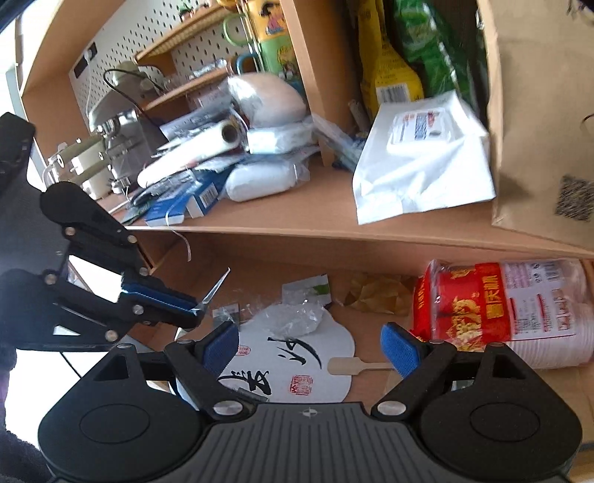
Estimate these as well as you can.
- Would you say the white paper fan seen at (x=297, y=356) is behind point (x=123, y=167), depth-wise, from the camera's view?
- No.
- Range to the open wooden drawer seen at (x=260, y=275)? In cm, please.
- About 50.0 centimeters.
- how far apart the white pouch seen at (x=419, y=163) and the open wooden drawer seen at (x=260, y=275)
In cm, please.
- About 38.0 centimeters.
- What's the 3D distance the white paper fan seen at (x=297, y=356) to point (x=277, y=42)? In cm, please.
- About 43.4 centimeters.
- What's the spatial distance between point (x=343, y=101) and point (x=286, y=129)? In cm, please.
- About 11.1 centimeters.
